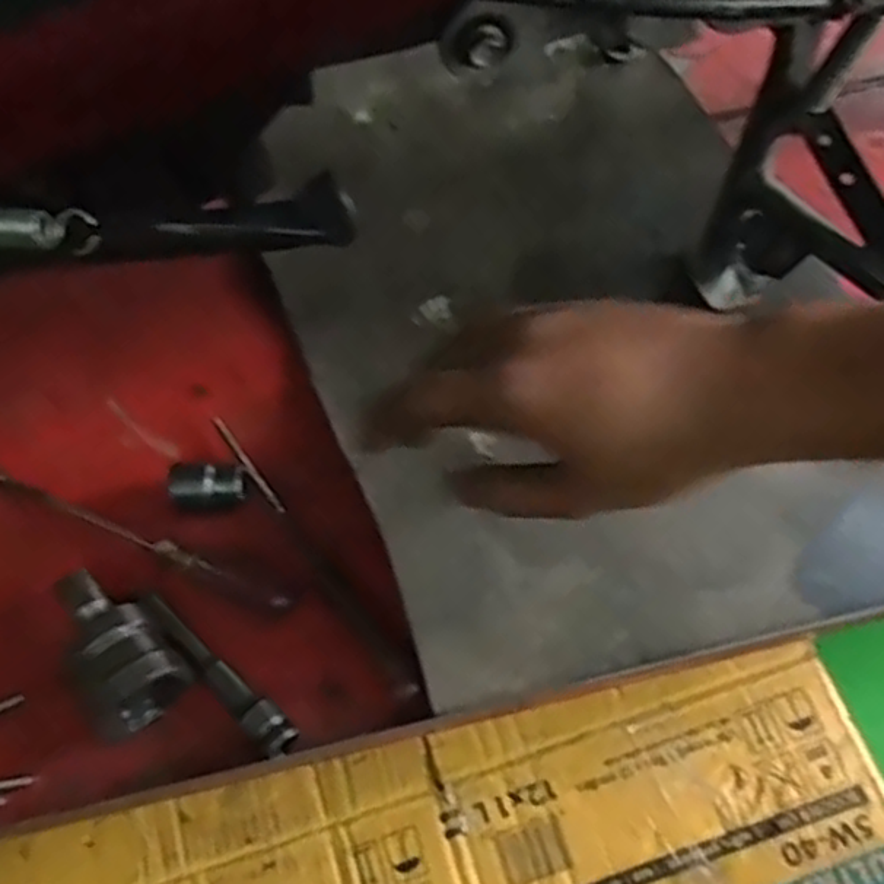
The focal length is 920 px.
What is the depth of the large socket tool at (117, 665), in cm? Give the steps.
Opposite edges: (57, 584), (163, 714)
Physical span across the line of sight ≈ 8.6 cm
Apparent span = √((163 − 57)² + (714 − 584)²) = 168 px
Depth = focal length × physical span / apparent span = 920 × 8.6 / 168 = 47.1 cm
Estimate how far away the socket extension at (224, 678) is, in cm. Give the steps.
Opposite edges: (149, 592), (288, 750)
Physical span across the line of sight ≈ 10.7 cm
Apparent span = √((288 − 149)² + (750 − 592)²) = 210 px
Depth = focal length × physical span / apparent span = 920 × 10.7 / 210 = 46.9 cm
